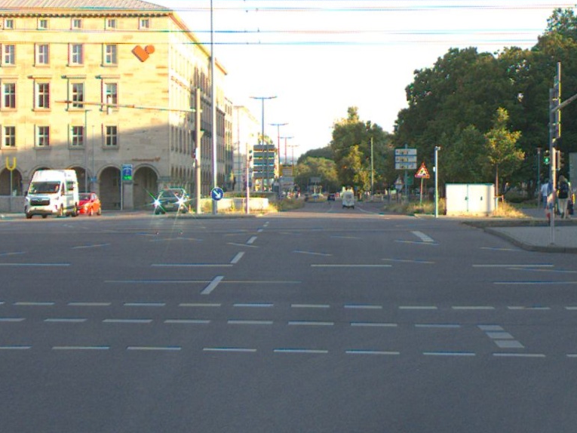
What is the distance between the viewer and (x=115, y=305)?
16.2m

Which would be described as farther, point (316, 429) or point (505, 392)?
point (505, 392)

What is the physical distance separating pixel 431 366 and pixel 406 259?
13.5 meters

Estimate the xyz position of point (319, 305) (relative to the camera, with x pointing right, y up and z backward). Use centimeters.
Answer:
(41, -112, -1600)

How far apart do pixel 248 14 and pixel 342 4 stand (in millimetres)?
3980

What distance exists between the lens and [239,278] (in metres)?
20.1

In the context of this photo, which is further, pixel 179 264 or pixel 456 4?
pixel 456 4

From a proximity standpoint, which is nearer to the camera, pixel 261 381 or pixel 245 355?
pixel 261 381

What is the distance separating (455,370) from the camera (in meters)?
10.7

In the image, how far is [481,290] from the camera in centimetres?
1797

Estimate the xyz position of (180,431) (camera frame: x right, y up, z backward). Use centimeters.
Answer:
(-70, -133, -802)

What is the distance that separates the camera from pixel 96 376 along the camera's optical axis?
10308mm

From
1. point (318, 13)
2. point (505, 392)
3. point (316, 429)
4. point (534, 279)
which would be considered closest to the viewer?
point (316, 429)

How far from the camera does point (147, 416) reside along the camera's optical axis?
857 cm

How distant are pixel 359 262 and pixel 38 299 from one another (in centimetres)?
843

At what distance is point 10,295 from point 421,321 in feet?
21.0

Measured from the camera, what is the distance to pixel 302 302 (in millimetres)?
16483

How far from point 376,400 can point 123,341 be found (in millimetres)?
4017

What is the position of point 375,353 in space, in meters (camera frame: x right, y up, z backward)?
(0.84, -1.25, -11.72)

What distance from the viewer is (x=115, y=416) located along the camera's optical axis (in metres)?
8.54

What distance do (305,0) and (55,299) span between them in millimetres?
19605

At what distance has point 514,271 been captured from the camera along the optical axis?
839 inches

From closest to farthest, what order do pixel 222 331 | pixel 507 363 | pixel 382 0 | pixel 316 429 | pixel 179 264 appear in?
pixel 316 429
pixel 507 363
pixel 222 331
pixel 179 264
pixel 382 0
